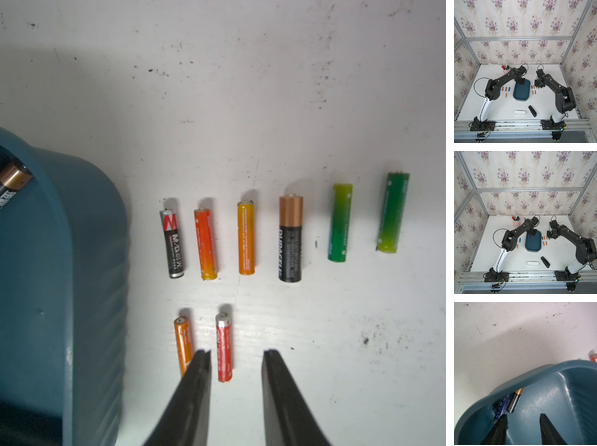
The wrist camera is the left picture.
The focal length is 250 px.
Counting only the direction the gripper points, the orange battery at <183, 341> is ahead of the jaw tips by 5.5 centimeters.
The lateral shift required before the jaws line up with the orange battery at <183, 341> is 3.2 centimeters to the left.
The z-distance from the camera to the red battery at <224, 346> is 16.6 centimeters.
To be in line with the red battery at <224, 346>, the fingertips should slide 0.4 centimeters to the left.
